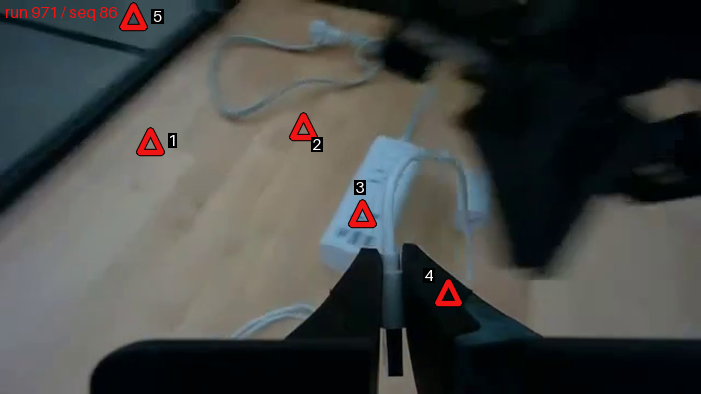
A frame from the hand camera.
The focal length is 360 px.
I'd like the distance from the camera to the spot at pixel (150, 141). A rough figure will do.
39 cm

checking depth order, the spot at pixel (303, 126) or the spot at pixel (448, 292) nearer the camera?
the spot at pixel (448, 292)

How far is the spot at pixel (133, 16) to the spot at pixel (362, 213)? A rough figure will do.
252 cm

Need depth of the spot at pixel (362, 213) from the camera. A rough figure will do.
30 cm

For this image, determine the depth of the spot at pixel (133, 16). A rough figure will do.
212 cm

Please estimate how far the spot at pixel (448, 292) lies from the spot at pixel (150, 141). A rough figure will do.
41 cm

